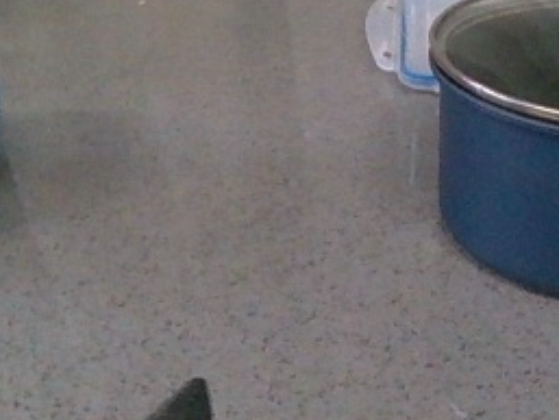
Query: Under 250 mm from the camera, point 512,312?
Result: no
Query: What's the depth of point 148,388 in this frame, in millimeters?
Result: 339 mm, roughly.
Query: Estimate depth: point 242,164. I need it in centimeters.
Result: 48.9 cm from the camera.
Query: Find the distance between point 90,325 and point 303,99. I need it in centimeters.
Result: Roughly 23.9 cm.
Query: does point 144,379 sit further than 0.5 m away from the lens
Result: no
